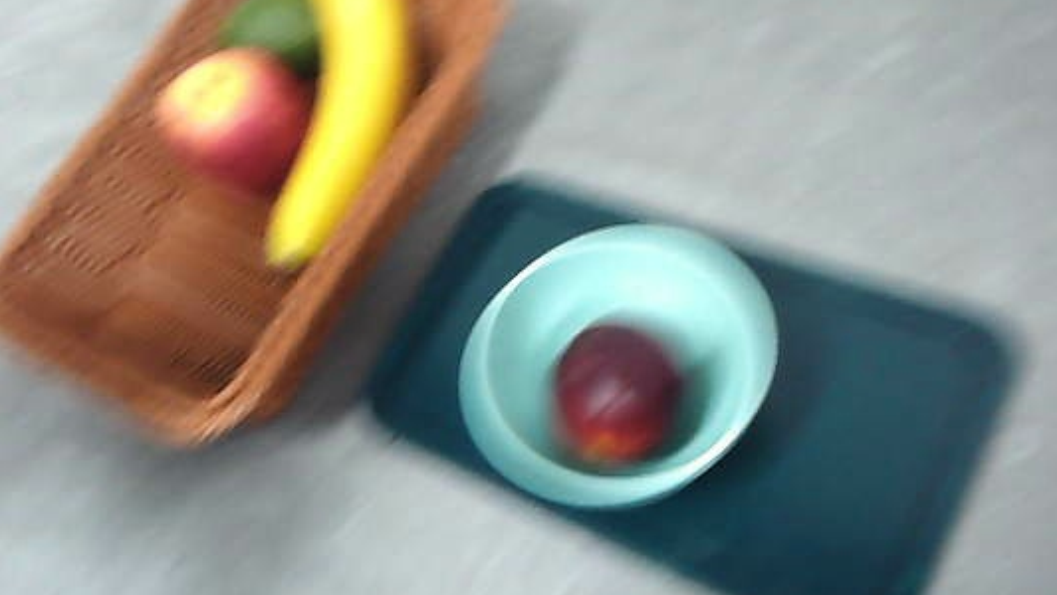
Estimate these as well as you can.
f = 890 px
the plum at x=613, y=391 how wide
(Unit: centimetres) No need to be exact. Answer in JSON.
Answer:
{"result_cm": 5}
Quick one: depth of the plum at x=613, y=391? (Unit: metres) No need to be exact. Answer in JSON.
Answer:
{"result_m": 0.36}
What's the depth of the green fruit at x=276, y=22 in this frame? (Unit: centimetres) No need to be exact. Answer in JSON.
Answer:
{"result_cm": 50}
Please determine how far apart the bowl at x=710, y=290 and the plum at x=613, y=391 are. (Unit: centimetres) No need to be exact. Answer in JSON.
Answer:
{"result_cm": 7}
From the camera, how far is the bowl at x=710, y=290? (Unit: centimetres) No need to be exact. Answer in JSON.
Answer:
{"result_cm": 38}
